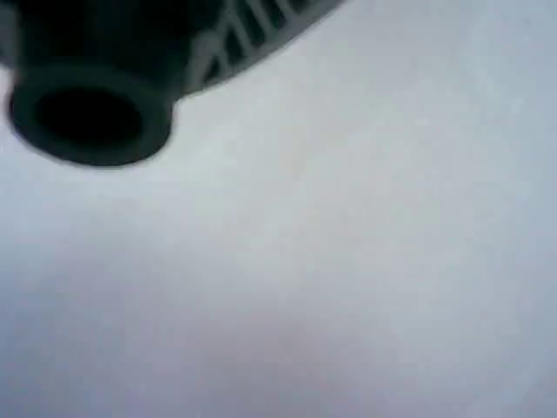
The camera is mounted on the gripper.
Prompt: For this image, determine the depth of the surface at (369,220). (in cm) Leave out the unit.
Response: 18

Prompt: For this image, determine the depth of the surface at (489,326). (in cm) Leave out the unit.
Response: 20

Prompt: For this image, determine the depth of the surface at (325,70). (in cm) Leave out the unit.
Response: 16

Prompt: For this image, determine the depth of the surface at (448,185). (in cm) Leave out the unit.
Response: 17

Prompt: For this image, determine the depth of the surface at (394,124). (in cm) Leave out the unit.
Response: 17

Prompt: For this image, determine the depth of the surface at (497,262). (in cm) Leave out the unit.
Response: 19

